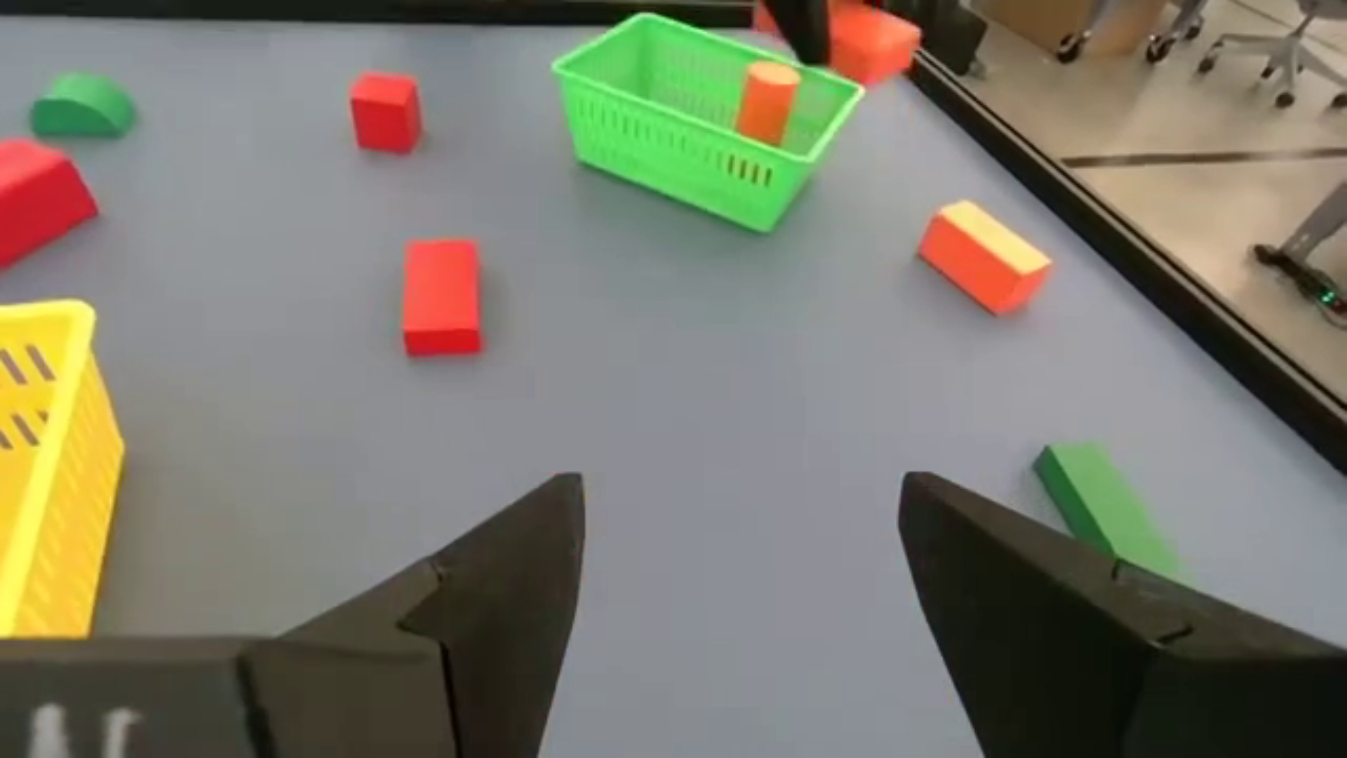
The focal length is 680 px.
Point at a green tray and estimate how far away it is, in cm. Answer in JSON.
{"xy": [653, 81], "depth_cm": 44.5}
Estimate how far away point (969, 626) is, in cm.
8.5
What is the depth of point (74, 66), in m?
0.396
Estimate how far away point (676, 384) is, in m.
0.292
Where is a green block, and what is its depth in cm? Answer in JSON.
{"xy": [87, 108], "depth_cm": 33.9}
